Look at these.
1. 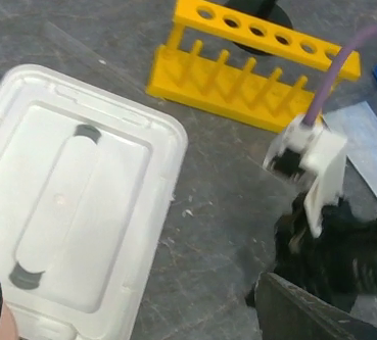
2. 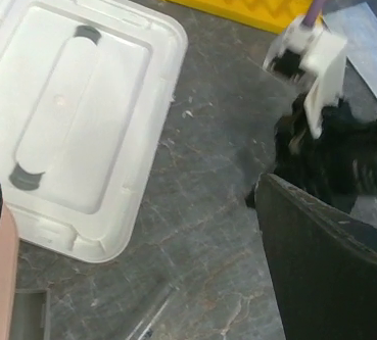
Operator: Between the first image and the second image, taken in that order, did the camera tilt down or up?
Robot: down
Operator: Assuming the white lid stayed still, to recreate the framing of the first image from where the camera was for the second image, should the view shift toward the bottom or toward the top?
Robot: toward the top
